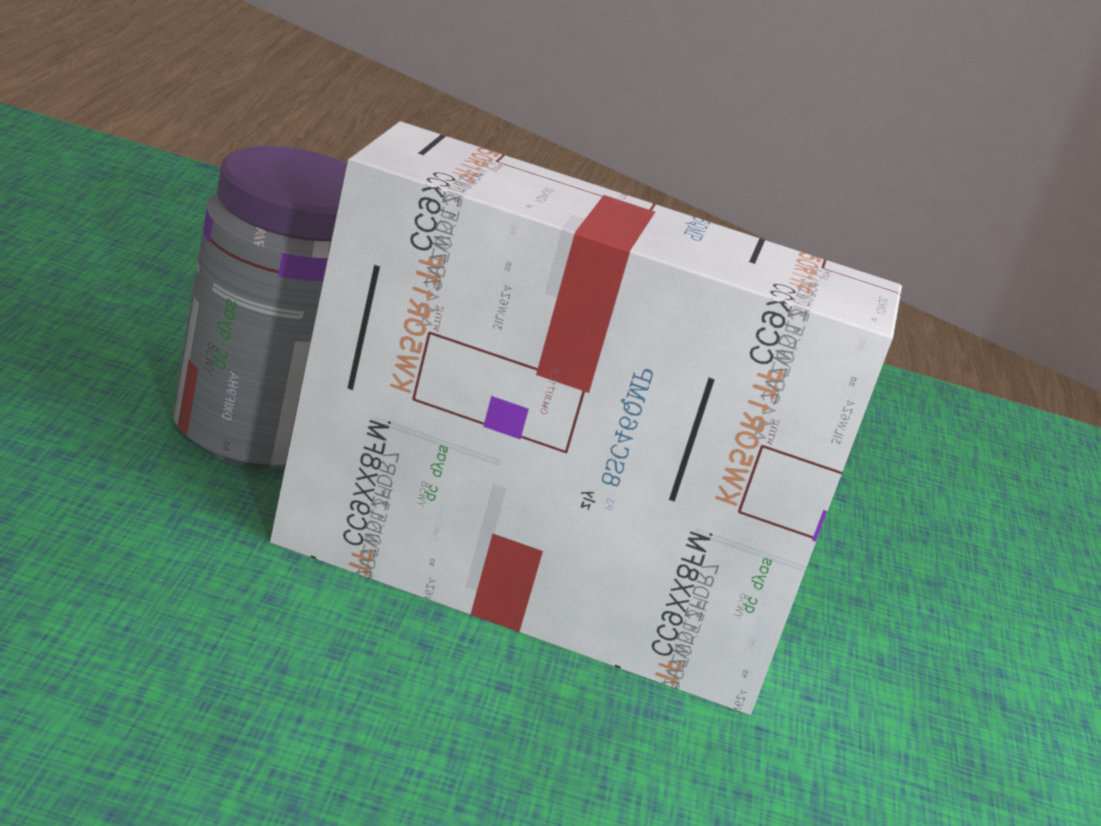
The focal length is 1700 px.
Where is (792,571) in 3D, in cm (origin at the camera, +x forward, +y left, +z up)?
(62.4, -8.9, -5.8)

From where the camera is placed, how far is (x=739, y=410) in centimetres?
60.4

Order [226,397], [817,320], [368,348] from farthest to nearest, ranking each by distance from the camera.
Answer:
1. [226,397]
2. [368,348]
3. [817,320]

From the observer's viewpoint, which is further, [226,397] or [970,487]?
[970,487]

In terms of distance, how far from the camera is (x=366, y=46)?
14.328ft

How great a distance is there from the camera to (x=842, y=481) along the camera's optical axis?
0.852m

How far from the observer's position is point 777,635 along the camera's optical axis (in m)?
0.636

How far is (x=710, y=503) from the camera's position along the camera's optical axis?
621 millimetres

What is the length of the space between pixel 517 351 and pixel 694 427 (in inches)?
2.75

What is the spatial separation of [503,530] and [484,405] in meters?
0.052

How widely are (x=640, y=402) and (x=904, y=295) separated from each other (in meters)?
3.237

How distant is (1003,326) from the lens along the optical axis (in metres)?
3.647

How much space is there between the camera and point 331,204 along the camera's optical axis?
2.214ft

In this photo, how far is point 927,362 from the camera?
3471 millimetres

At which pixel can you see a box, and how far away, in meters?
(576,410), 0.620 meters

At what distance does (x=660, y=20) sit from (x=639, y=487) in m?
3.406

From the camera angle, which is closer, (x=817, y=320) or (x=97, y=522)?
(x=817, y=320)

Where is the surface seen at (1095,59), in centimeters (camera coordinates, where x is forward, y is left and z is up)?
(339.7, -109.2, 70.8)
